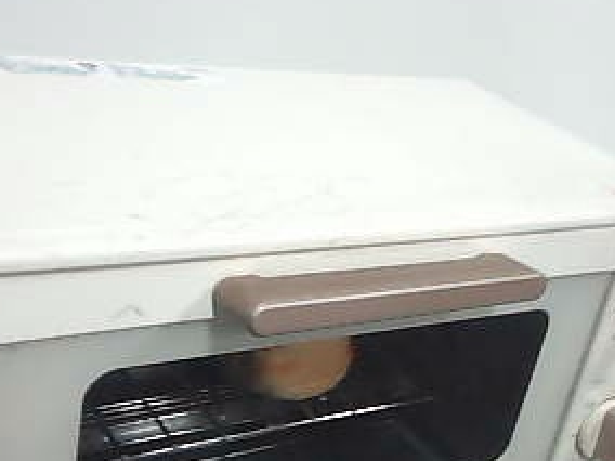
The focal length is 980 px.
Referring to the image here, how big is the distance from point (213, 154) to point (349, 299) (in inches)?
4.12

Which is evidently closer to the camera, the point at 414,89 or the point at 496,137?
the point at 496,137

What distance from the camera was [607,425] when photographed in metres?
0.499

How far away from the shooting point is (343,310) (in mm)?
332

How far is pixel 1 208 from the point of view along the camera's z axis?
0.321 meters

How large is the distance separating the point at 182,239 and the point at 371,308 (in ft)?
0.226

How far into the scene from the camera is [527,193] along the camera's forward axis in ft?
1.432

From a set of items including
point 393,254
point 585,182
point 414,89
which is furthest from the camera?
point 414,89

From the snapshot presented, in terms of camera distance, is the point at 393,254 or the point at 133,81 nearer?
the point at 393,254

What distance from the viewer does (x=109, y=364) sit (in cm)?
32.8

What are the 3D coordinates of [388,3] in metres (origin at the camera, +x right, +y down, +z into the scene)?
(0.076, -0.210, 0.920)

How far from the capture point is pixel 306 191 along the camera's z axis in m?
0.387

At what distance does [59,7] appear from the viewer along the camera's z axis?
0.758 meters

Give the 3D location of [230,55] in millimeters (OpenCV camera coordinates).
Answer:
(-65, -149, 852)

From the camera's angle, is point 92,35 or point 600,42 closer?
point 92,35

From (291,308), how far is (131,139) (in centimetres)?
12.3

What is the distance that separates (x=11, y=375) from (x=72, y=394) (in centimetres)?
2.3

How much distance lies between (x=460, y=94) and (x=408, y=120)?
0.283 feet

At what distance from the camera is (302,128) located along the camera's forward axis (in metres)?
0.464

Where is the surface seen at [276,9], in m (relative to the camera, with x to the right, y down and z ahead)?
(-0.026, -0.189, 0.856)

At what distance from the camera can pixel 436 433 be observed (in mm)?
454

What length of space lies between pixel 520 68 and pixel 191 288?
2.608ft

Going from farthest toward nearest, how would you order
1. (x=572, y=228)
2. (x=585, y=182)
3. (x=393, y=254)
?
(x=585, y=182) > (x=572, y=228) > (x=393, y=254)
